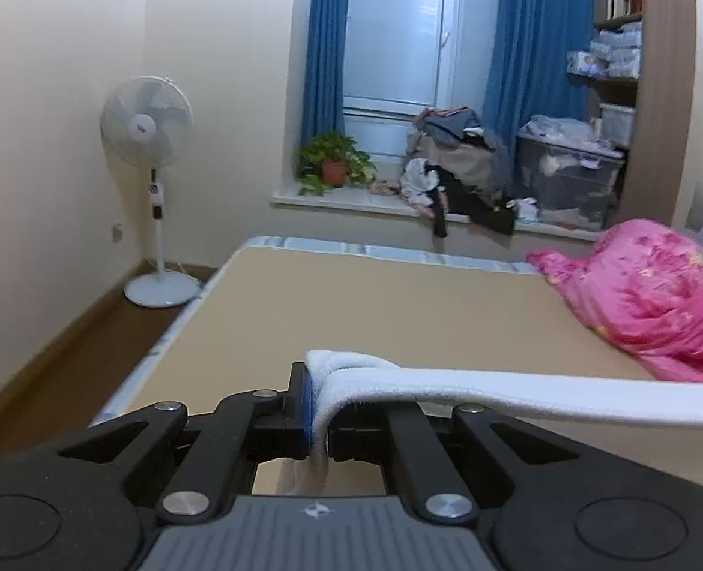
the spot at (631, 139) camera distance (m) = 2.05
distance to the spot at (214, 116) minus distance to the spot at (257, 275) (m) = 0.56
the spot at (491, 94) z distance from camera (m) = 2.51
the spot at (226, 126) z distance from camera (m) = 2.04
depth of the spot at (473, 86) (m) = 2.60
